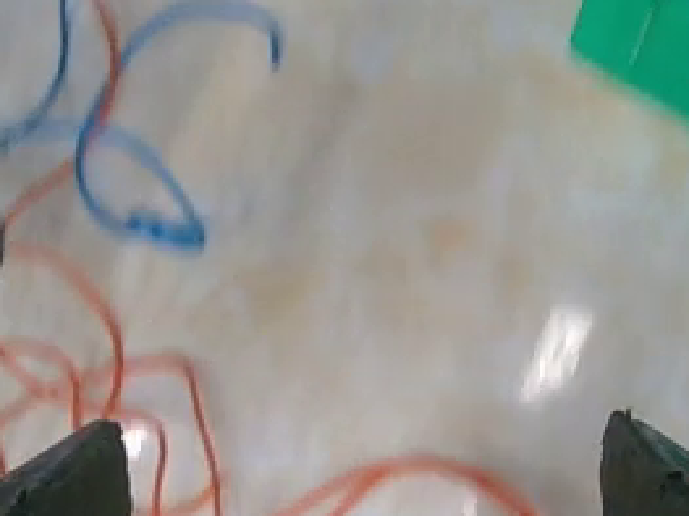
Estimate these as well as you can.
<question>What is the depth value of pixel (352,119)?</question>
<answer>280 millimetres</answer>
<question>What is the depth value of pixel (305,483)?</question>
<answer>273 millimetres</answer>
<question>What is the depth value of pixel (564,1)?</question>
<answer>264 millimetres</answer>
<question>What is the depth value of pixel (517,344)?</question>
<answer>259 millimetres</answer>
